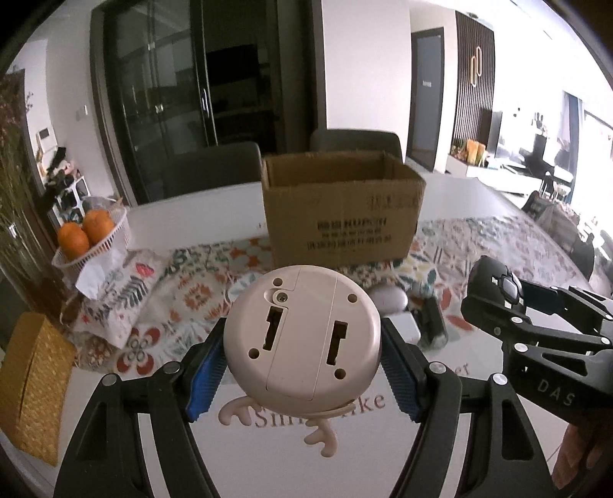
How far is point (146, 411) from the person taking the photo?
0.185 ft

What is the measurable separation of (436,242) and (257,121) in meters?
2.818

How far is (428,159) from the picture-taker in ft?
9.713

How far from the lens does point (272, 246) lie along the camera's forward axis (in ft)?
1.077

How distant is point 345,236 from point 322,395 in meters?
0.272

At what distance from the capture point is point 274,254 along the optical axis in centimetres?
33.4

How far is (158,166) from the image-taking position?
141.2 centimetres

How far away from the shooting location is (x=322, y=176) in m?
0.407

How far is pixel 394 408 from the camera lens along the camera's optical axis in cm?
21.5

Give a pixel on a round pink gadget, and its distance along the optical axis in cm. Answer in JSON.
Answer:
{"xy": [302, 337], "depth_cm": 8.8}

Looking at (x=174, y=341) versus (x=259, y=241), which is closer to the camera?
(x=174, y=341)

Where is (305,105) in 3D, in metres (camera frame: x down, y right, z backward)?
(-1.074, 0.015, -1.384)

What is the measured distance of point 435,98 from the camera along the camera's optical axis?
97.41 inches

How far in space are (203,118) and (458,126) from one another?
8.764 feet

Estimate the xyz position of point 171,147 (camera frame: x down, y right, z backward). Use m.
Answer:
(-0.805, -0.940, -1.343)

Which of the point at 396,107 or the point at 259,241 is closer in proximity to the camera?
the point at 259,241

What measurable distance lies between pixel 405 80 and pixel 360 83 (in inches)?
13.43
